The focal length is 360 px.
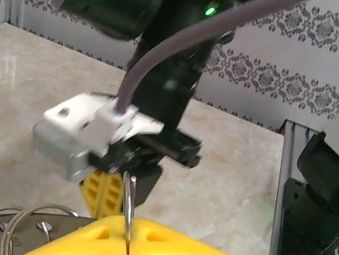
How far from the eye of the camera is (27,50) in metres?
0.760

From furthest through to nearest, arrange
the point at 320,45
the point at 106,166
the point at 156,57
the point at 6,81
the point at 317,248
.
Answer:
the point at 320,45 > the point at 6,81 > the point at 317,248 > the point at 106,166 > the point at 156,57

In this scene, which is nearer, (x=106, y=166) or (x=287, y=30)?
(x=106, y=166)

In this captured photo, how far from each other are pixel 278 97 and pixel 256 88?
1.88 inches

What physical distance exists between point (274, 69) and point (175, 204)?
1.313ft

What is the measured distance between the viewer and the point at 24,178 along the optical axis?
1.535 feet

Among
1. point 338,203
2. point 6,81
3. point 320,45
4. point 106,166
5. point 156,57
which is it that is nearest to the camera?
point 156,57

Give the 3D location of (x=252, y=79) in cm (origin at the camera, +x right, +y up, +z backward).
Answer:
(17.7, 10.5, -79.2)

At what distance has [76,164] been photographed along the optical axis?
8.21 inches

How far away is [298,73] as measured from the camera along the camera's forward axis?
29.79 inches

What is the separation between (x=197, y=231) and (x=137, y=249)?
0.426 m

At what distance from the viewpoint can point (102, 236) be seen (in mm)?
83

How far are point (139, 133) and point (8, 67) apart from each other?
54.2 cm

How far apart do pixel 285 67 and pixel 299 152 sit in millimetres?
174

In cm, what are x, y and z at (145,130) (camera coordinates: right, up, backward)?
(-1.7, -0.2, -24.7)

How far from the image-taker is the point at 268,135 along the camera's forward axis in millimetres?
737

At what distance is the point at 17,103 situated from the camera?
0.596 metres

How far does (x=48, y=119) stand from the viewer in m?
0.213

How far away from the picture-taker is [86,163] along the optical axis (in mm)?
213

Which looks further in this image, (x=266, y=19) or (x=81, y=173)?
(x=266, y=19)

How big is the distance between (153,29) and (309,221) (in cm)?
37.1

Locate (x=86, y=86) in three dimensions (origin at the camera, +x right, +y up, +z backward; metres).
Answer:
(-0.167, 0.082, -0.704)

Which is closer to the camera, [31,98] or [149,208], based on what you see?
[149,208]
